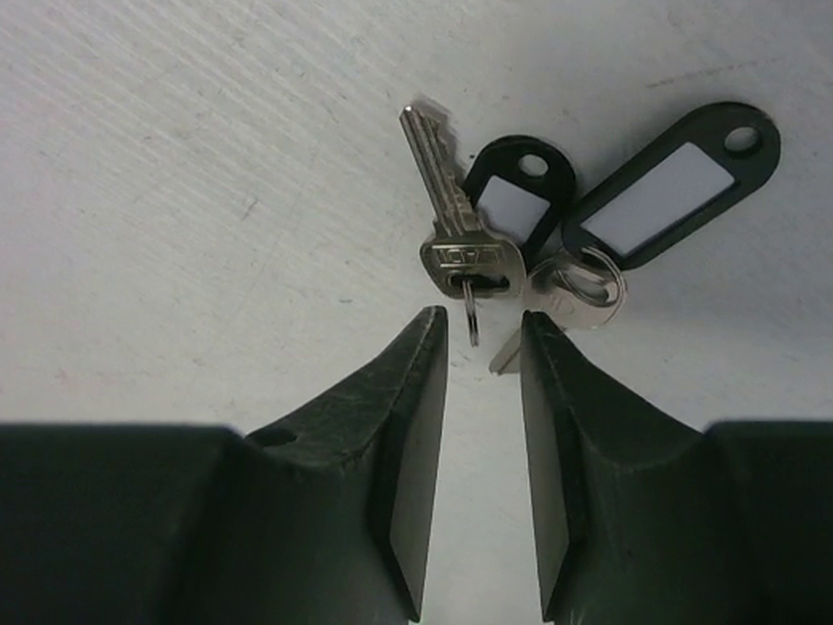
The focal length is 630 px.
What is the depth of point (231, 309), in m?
0.19
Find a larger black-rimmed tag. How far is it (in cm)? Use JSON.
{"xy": [719, 151], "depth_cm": 11.5}
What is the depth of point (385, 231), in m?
0.15
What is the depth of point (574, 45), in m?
0.11
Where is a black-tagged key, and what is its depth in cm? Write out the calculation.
Position in the image: (522, 183)
Opposite edges: (473, 164), (560, 220)
Span in the image = sqrt((560 - 473)^2 + (220 - 164)^2) = 103 px
Real span: about 2.2 cm
Distance from the camera = focal length * real span / span in the image = 630 * 2.2 / 103 = 13.5 cm
